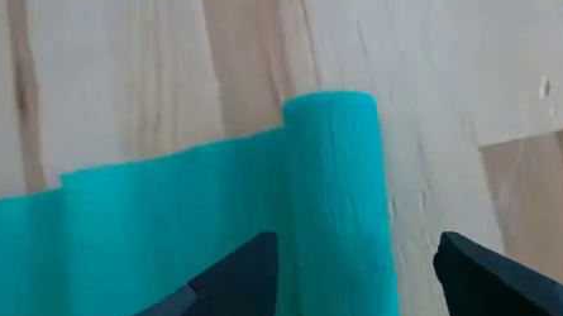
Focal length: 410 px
The small roll at (x=335, y=202) lies ahead of the gripper tips, along the gripper axis, by 1 cm.
